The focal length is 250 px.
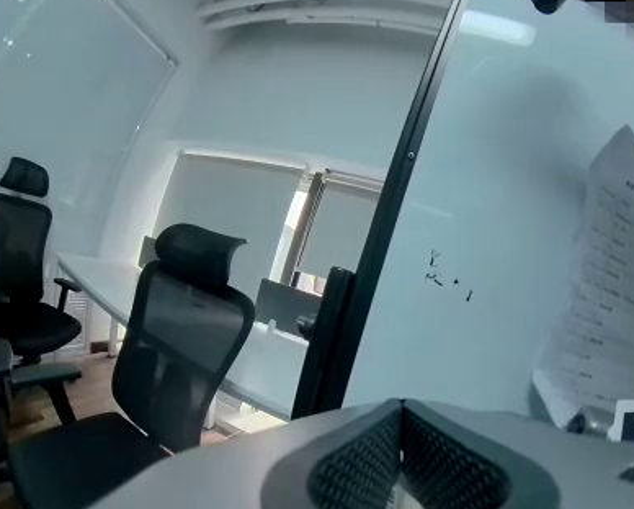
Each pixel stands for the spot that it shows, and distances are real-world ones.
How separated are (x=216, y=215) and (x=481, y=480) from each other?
1970mm

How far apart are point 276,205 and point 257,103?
782 millimetres

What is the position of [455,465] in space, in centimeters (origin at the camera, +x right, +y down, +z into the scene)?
(3.7, 6.5, 5.1)

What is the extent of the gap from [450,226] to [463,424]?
153mm

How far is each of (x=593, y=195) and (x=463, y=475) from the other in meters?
0.244

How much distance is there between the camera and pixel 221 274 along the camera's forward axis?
70.6 cm

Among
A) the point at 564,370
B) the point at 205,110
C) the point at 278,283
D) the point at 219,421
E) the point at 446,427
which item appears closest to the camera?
the point at 446,427

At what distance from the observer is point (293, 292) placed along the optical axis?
126.8 centimetres

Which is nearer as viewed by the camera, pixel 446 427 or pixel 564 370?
pixel 446 427

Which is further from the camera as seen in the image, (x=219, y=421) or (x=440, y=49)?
(x=219, y=421)

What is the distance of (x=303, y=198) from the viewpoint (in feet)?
5.345

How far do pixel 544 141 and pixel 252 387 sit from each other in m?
0.845

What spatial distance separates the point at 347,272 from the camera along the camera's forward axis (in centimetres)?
19.8

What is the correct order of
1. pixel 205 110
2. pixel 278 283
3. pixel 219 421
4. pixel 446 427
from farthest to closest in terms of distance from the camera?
pixel 205 110 → pixel 219 421 → pixel 278 283 → pixel 446 427

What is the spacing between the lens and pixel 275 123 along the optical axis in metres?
1.630

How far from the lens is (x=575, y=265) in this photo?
0.130 meters

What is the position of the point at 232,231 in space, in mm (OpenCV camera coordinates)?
(-578, -158, 1752)

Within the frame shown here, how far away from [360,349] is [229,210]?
1.767 metres

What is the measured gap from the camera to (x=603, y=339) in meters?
0.108

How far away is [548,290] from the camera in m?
0.138

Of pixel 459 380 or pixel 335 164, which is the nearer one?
pixel 459 380

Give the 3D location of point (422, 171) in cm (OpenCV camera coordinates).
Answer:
(8.7, -7.4, 19.4)

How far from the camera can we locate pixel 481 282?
16.2cm
